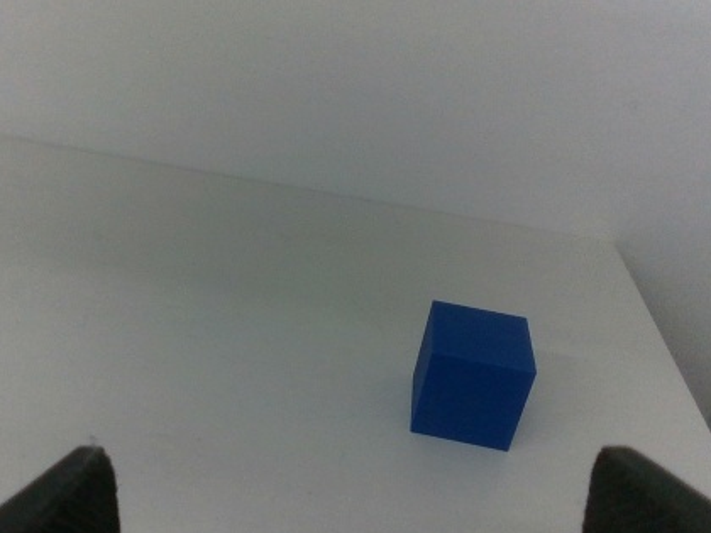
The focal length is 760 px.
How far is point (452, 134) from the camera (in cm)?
59.3
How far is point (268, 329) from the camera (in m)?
0.45
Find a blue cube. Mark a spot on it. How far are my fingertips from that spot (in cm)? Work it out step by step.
Where the fingertips would meet: pixel (347, 511), depth ≈ 11.9 cm
Blue cube: pixel (474, 371), depth ≈ 35.7 cm
Forward = object depth - fingertip depth = 35.7 - 11.9 = 23.8 cm
Right of the fingertips ≈ 7.4 cm
Down from the fingertips ≈ -0.1 cm
Distance = √(forward² + right² + down²) = √(23.8² + 7.4² + (-0.1)²) = 24.9 cm
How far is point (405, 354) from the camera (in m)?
0.45
